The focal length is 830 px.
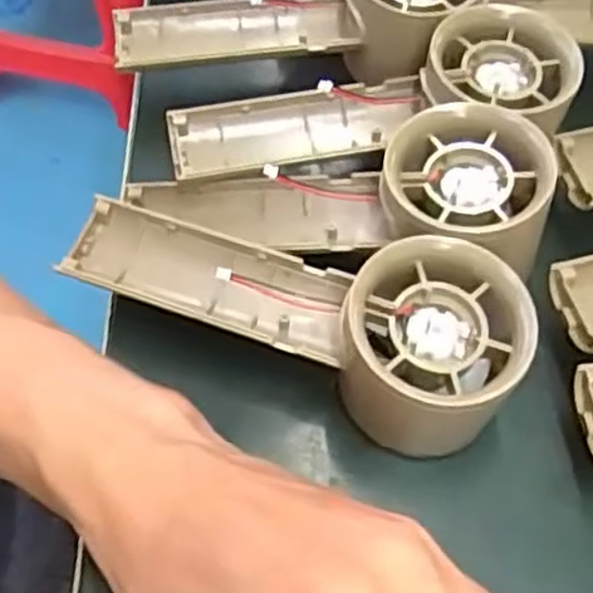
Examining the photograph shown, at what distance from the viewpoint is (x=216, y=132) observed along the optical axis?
33.0 centimetres

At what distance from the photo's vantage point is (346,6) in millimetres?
345

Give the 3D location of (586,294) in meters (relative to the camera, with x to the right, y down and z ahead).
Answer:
(0.102, -0.002, 0.300)

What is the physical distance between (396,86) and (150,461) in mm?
180

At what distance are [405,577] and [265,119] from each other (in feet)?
0.631

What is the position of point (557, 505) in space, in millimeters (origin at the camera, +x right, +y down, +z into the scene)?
(85, 67, 287)

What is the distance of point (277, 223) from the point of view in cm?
33.0

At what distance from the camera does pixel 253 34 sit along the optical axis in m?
0.364

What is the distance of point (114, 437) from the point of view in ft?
0.813

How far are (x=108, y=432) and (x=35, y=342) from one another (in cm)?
5.0

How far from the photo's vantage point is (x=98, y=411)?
10.09 inches

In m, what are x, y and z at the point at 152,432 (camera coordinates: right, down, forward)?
(-0.043, 0.039, 0.251)

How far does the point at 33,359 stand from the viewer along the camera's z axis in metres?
0.272

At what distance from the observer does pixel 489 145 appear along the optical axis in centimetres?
29.6

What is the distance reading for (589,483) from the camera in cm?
29.2
